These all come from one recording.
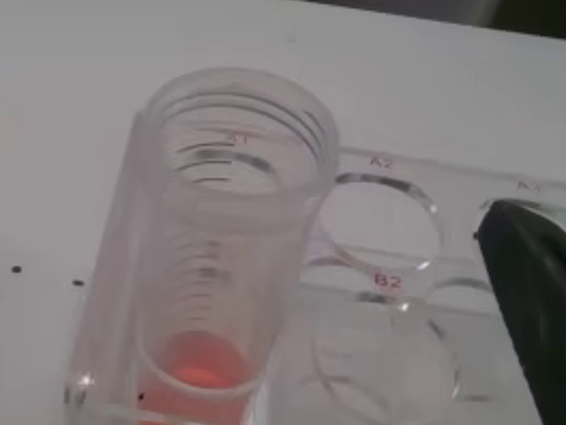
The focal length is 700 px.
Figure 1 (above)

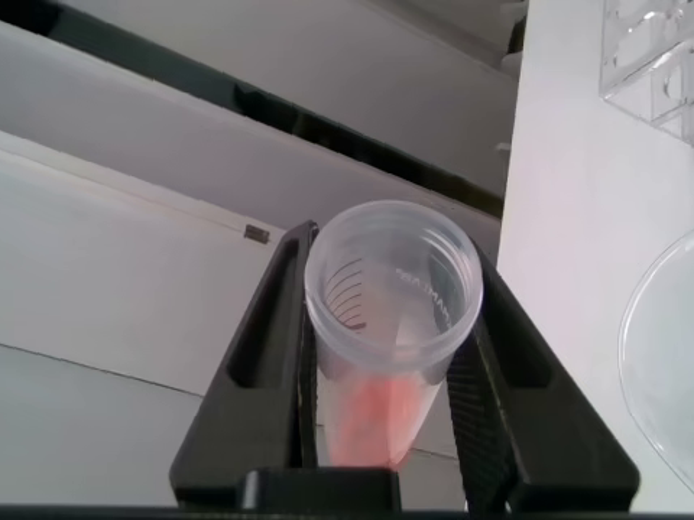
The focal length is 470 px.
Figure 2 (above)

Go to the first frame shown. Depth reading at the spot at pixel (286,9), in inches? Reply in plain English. As far as I can tell, the spot at pixel (286,9) is 12.7 inches from the camera.
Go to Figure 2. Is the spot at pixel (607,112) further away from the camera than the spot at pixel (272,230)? no
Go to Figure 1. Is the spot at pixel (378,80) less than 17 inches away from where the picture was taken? yes
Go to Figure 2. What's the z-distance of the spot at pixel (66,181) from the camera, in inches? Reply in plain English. From the lens, the spot at pixel (66,181) is about 28.9 inches away.
